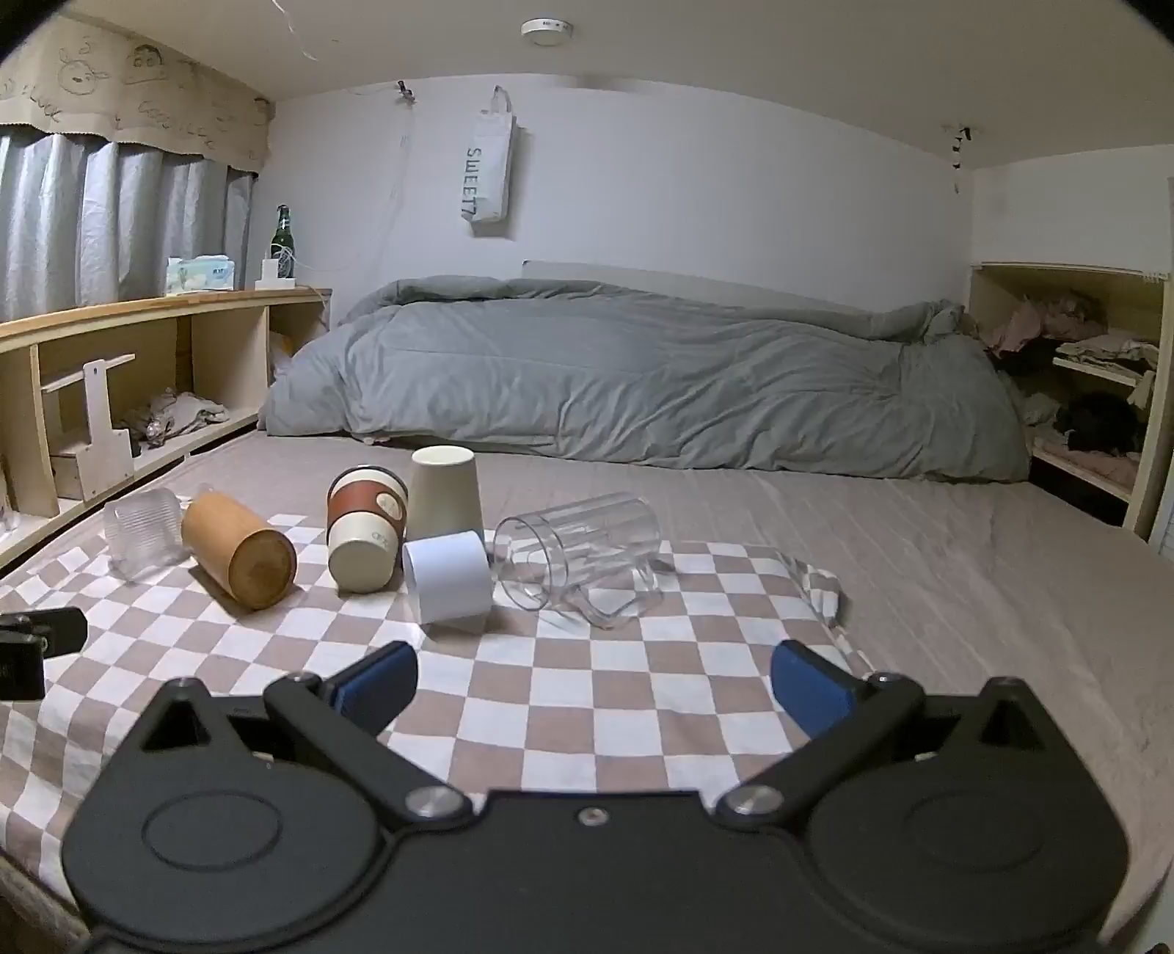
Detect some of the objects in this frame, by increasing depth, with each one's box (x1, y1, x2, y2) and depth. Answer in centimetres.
1. checkered cloth: [0, 514, 870, 898]; 34.0 cm
2. brown cylindrical container: [181, 491, 296, 610]; 36.1 cm
3. white cylinder: [404, 531, 493, 625]; 37.4 cm
4. clear plastic cup: [103, 488, 186, 580]; 38.0 cm
5. clear plastic pitcher: [493, 492, 661, 627]; 43.0 cm
6. beige cup with brown sleeve: [327, 465, 408, 593]; 43.6 cm
7. white cylinder: [405, 445, 484, 541]; 44.1 cm
8. tissue pack: [165, 255, 235, 296]; 91.3 cm
9. gray quilt: [262, 277, 1029, 481]; 110.9 cm
10. white hanging bag: [461, 86, 515, 223]; 115.2 cm
11. green glass bottle: [270, 204, 295, 278]; 120.4 cm

